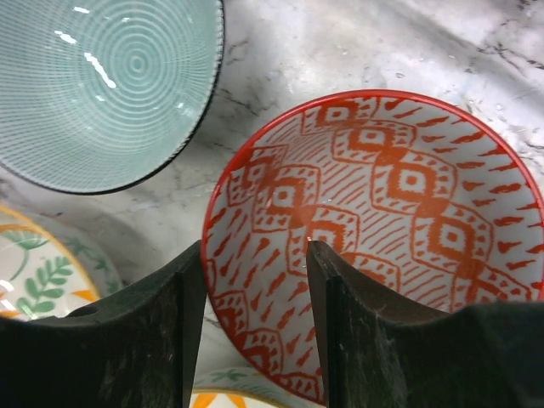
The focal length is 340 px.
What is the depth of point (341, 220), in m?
0.153
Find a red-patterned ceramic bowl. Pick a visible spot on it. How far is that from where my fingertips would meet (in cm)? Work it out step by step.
Where the fingertips would meet: at (258, 246), depth: about 14.9 cm
Red-patterned ceramic bowl: at (399, 195), depth: about 14.1 cm
Ahead = object depth - fingertip depth = 14.1 - 14.9 = -0.8 cm
Right of the fingertips: about 6.0 cm
Down from the fingertips: about -2.2 cm
Straight-line distance = sqrt(ahead^2 + right^2 + down^2) = sqrt((-0.8)^2 + 6.0^2 + (-2.2)^2) = 6.4 cm
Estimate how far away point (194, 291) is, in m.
0.115
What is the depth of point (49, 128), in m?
0.146
